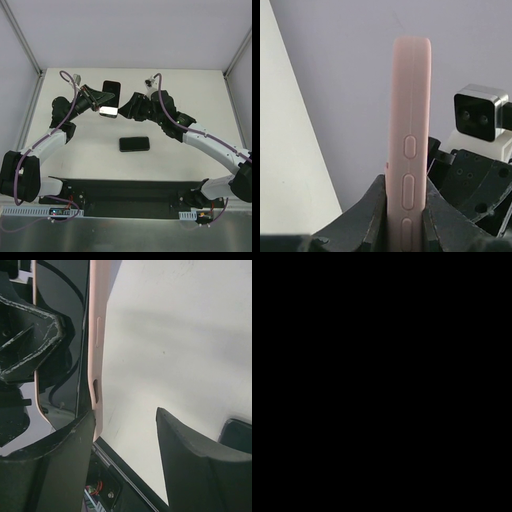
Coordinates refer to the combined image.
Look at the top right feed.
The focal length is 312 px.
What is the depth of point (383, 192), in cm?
11.7
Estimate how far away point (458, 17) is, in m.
0.760
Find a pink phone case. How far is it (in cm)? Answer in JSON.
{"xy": [411, 108], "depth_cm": 10.0}
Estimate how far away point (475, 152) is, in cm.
27.9
